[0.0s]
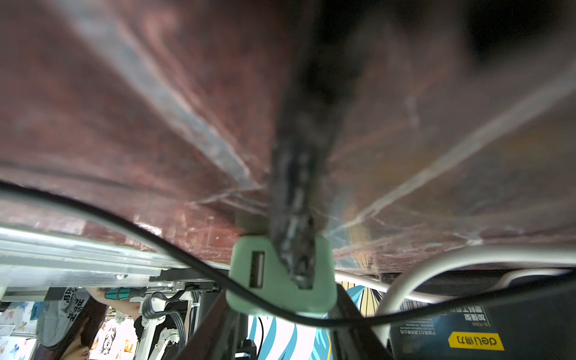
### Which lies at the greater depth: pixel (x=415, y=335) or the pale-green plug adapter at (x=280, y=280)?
pixel (x=415, y=335)

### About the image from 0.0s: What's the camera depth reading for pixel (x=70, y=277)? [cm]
20.5

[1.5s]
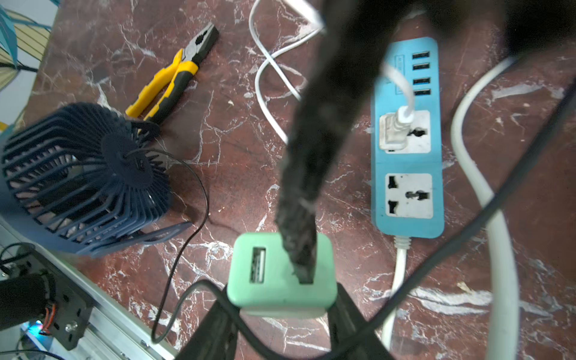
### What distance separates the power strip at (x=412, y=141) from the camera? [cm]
17.0

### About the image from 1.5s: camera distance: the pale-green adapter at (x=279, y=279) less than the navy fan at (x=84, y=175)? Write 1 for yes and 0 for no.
1

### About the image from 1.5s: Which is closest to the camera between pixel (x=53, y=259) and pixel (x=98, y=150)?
pixel (x=98, y=150)

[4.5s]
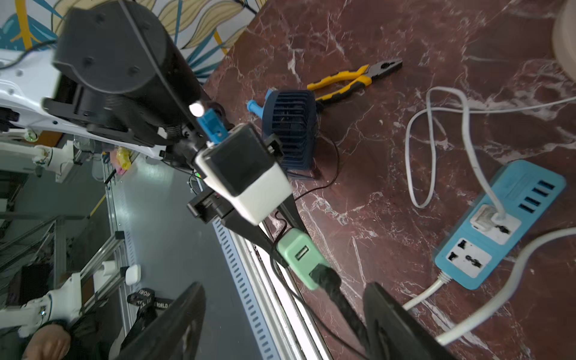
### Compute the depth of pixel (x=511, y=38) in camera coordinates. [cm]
29.2

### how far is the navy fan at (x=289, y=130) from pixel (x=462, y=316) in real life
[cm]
33.7

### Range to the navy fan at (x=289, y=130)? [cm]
31.5

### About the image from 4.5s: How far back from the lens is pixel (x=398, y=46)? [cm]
36.7

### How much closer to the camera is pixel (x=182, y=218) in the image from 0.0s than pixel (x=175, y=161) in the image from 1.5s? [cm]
21.7

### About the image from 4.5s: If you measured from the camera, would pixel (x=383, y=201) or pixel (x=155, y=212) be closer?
pixel (x=383, y=201)

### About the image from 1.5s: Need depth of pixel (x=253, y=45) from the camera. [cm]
26.3

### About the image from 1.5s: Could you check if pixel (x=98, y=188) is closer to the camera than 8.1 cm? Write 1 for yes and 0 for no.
0

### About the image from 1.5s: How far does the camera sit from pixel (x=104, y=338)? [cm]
28.5

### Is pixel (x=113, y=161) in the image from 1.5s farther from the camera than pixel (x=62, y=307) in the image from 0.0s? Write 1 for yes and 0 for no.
0

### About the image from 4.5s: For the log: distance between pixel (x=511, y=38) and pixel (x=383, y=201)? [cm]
28.1

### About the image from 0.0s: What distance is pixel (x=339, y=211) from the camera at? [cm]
6.1

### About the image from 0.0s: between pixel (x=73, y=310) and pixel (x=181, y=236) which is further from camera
pixel (x=73, y=310)

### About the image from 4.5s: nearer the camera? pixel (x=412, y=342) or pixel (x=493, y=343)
pixel (x=412, y=342)

